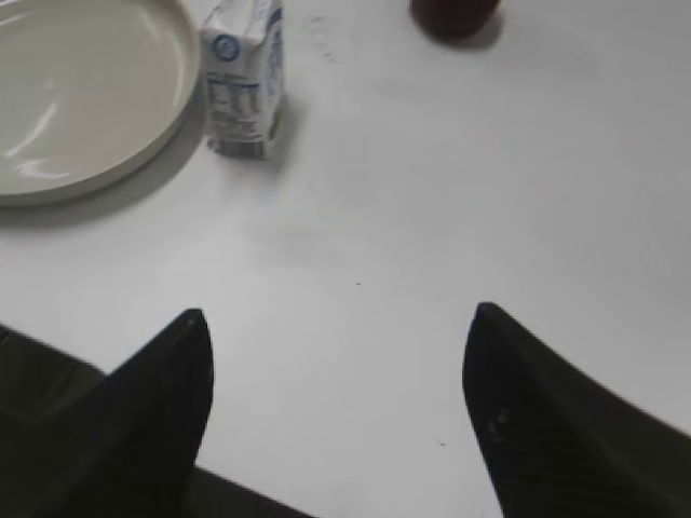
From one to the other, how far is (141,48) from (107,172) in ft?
0.39

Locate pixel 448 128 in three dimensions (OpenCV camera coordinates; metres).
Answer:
(0.071, -0.078, 0.375)

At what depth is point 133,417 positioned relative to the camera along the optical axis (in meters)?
0.08

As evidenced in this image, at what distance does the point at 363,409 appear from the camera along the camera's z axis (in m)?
0.28

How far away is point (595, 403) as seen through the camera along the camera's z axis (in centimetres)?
8.0

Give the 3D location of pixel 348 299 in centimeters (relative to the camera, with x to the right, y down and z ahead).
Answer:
(0.0, 3.5, 30.8)

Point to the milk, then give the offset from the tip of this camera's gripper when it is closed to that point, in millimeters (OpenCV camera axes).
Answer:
(243,82), offset (-56, -111, 167)

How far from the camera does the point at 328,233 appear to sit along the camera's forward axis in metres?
0.33

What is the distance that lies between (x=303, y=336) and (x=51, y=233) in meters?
0.17

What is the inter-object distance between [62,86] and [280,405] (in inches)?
10.31

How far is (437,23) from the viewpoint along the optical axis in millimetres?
411

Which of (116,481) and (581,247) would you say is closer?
(116,481)

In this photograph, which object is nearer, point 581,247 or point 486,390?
point 486,390

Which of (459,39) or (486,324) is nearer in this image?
(486,324)

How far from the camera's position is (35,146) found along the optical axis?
0.34 meters

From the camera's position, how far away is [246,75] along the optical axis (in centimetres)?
28.4

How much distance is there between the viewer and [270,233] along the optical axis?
1.069ft
